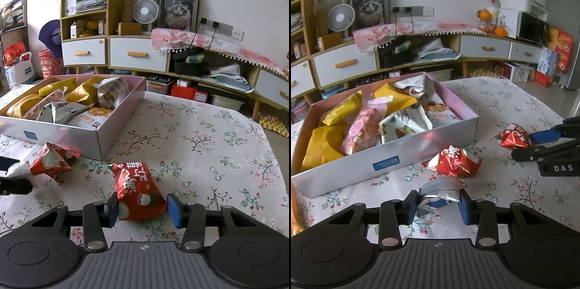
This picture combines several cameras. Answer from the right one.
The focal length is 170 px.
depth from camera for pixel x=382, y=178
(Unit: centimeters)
Approx. 19.3 centimeters
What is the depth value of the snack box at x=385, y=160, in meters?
Approx. 0.181 meters
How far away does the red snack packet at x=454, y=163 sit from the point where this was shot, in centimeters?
Approx. 16.9 centimeters
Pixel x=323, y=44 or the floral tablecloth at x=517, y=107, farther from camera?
Pixel x=323, y=44
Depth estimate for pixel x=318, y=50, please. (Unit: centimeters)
Approx. 65.6 centimeters
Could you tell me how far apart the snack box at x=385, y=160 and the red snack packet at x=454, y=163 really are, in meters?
Approx. 0.077 meters
